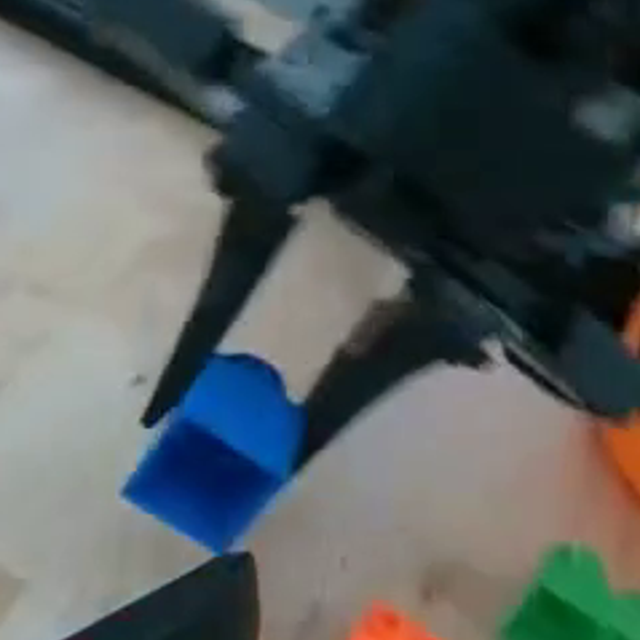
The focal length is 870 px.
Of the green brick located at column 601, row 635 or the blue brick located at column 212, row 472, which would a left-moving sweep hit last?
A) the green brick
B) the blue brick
B
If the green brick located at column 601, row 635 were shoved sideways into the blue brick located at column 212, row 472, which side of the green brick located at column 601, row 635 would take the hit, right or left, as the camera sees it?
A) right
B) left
B
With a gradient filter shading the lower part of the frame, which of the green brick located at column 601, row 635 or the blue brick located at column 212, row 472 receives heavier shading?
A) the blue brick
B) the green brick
B
